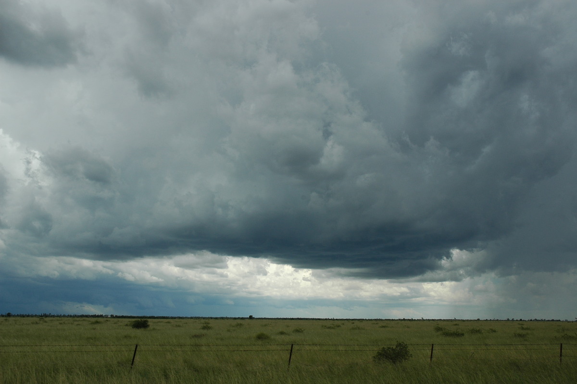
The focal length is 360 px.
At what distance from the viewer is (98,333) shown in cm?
4106

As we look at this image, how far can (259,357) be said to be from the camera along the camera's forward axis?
21.7m

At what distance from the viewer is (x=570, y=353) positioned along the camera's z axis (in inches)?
1045

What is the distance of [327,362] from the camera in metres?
21.0

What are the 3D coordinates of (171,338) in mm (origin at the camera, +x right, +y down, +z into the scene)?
(-11986, 15002, 36750)

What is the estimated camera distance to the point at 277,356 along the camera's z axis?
22.5 metres

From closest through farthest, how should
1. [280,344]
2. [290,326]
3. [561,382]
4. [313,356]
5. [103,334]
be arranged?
[561,382], [313,356], [280,344], [103,334], [290,326]

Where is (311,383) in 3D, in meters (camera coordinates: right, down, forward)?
(0.98, 8.06, 15.08)

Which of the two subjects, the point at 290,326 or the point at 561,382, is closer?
the point at 561,382

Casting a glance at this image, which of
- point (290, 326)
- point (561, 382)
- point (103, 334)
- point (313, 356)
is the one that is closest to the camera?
point (561, 382)

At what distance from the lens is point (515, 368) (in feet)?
62.2

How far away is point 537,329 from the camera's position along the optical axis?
65.1 m

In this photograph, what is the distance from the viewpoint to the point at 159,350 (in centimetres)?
2633

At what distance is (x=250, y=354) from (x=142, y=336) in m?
22.1

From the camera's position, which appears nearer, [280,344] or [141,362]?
[141,362]

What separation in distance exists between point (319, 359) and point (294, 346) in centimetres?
879

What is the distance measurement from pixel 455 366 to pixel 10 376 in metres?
20.9

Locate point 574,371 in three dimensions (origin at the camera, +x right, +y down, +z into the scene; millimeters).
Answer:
(14279, 8956, 17828)

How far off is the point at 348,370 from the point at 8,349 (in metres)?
23.9

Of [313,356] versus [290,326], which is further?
[290,326]

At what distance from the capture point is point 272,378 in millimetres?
15586

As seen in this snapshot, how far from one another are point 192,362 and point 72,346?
1309 cm

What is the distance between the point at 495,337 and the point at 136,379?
147ft
